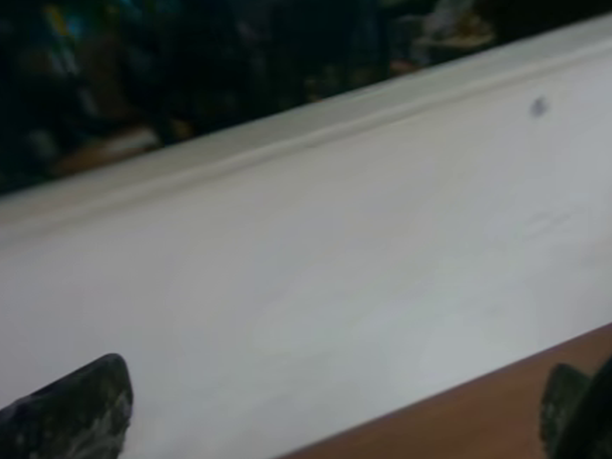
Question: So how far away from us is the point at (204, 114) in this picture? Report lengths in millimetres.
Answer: In camera coordinates, the point at (204, 114) has a depth of 453 millimetres.

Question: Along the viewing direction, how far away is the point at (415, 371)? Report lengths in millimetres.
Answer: Relative to the camera, the point at (415, 371) sits at a depth of 560 millimetres.

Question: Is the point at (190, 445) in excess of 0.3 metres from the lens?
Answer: Yes.

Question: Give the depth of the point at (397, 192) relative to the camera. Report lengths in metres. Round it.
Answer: The camera sees the point at (397, 192) at a depth of 0.46 metres.

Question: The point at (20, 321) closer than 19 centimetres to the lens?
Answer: No.

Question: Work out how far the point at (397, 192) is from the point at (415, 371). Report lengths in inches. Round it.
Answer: Measured point to point, the point at (397, 192) and the point at (415, 371) are 9 inches apart.

